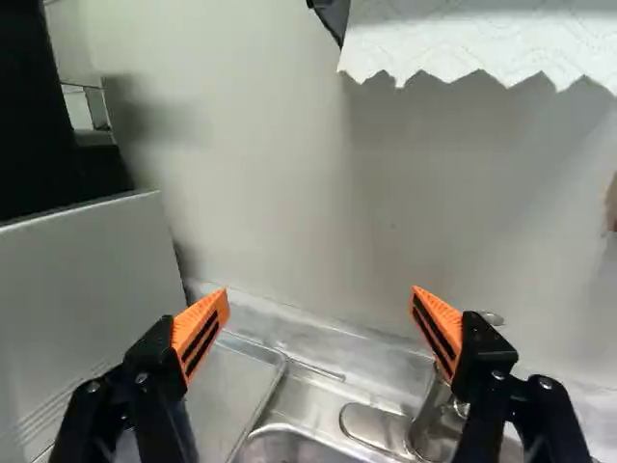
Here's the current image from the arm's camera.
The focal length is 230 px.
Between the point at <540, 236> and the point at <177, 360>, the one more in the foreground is the point at <177, 360>.
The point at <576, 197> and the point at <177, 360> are 413 millimeters apart.
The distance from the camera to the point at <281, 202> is 390 millimeters.
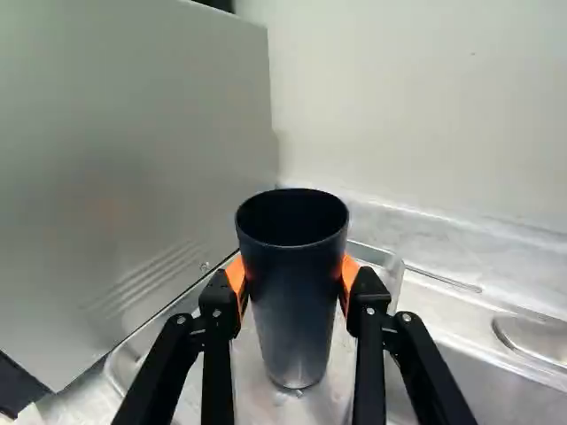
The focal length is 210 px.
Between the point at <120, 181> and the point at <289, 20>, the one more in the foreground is the point at <120, 181>.
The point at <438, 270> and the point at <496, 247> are 81 millimeters apart.
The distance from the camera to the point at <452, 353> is 238 millimeters.
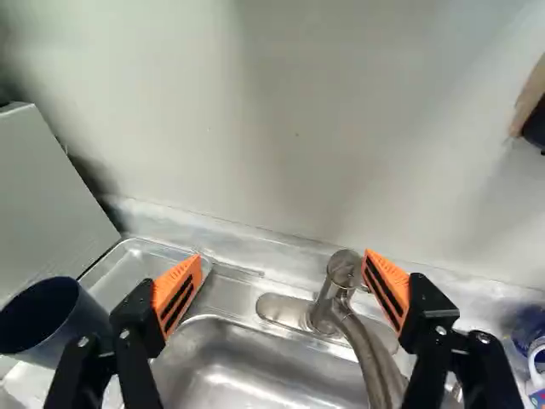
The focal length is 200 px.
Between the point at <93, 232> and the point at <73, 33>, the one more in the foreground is the point at <73, 33>.
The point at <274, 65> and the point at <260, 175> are 153 millimeters apart.
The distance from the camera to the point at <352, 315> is 245 millimeters.
